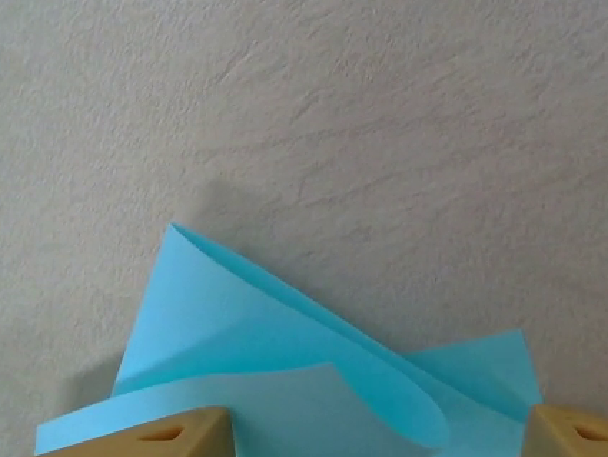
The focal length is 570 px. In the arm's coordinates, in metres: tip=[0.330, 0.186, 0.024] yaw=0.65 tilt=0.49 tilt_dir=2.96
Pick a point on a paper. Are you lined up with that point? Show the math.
Paper: pixel (384, 431)
Where the gripper would land: (383, 427)
Error right in the picture ≈ 0.000 m
Error up in the picture ≈ -0.001 m
Picture right, in the arm's axes = (cos(yaw), sin(yaw)) = (cos(0.65), sin(0.65)) = (0.796, 0.605)
Picture up, in the arm's axes = (-sin(yaw), cos(yaw)) = (-0.605, 0.796)
Move = error right × picture right + error up × picture up = 0.000 × (0.796, 0.605) + (-0.001) × (-0.605, 0.796) = (0.001, -0.001) m
Target = tip + move = (0.330, 0.186) + (0.001, -0.001) = (0.331, 0.185) m
Length of the move = √(0.001² + (-0.001)²) = 0.001 m
Lined up (within 0.02 m)? 0.001 < 0.02, so yes
